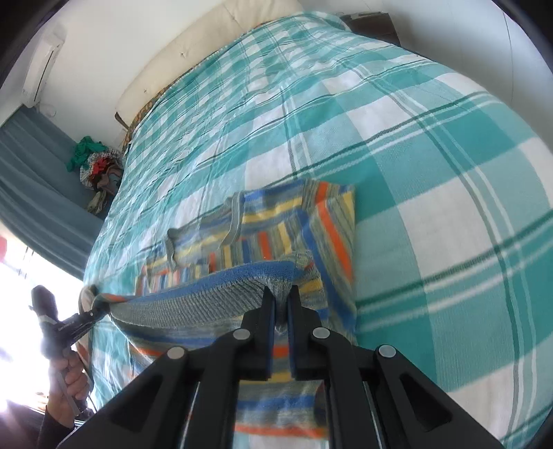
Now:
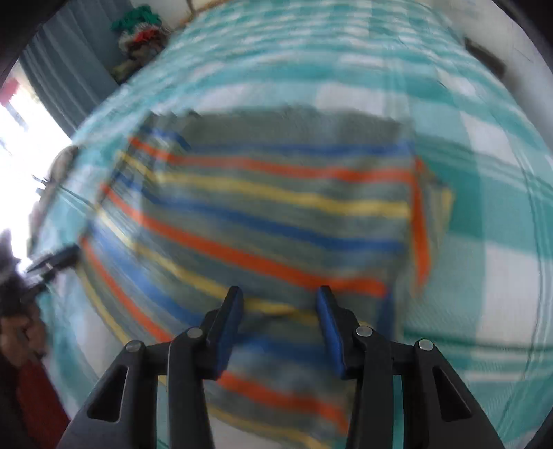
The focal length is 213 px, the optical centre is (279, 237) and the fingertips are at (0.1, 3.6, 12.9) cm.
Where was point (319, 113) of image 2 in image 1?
[249, 193]
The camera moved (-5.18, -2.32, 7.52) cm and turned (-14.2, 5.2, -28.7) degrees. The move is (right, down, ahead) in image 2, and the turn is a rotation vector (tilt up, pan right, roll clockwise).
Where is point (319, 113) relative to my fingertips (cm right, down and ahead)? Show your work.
Same point in image 1: (249, 193)
Lens distortion: too large to triangulate
Depth by eye ≈ 17.4 cm
Right of the camera ≈ 3.8 cm
Down from the camera ≈ -11.7 cm
From the fingertips = (right, down, depth) - fingertips = (3.8, -11.7, 17.4) - (0.1, 3.6, 12.9) = (3.7, -15.3, 4.5) cm
Would the fingertips close on that exact spot? no
